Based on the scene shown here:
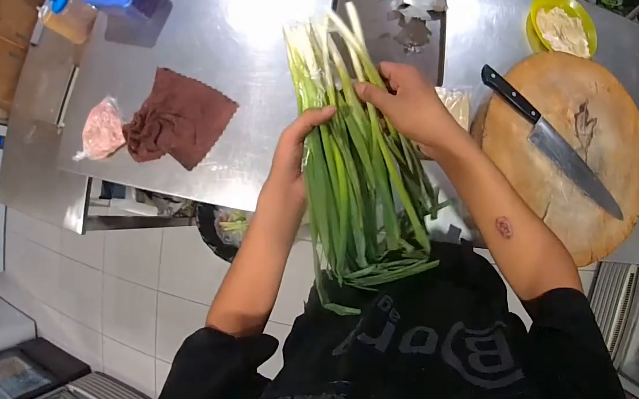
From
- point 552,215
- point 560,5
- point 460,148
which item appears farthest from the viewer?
point 560,5

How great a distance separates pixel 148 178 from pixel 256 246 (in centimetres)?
39.8

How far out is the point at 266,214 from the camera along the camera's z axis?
1.414 feet

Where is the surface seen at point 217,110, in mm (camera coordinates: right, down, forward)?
(-205, -176, 673)

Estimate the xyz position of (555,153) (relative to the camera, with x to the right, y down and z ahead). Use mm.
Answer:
(392, -69, 488)

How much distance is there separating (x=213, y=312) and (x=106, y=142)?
47.2cm

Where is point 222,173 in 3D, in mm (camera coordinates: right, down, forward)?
(-189, -49, 667)

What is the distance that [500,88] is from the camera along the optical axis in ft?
1.63

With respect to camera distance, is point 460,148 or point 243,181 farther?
point 243,181

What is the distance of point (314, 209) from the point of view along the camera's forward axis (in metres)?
0.42

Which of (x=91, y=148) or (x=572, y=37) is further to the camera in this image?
(x=91, y=148)

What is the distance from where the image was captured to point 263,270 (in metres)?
0.43

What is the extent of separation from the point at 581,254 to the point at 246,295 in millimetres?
541

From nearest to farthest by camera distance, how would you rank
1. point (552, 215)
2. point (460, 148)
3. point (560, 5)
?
point (460, 148), point (552, 215), point (560, 5)

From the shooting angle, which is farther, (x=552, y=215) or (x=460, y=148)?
(x=552, y=215)

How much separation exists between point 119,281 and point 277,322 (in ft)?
4.29

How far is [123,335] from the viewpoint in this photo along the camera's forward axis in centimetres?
145.3

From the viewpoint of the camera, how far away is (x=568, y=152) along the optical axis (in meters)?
0.49

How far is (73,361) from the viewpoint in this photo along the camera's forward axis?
1369 millimetres

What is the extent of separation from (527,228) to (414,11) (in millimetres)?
447

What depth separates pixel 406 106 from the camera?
0.36 m

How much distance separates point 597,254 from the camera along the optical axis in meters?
0.47

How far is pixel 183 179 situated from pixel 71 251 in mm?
1205
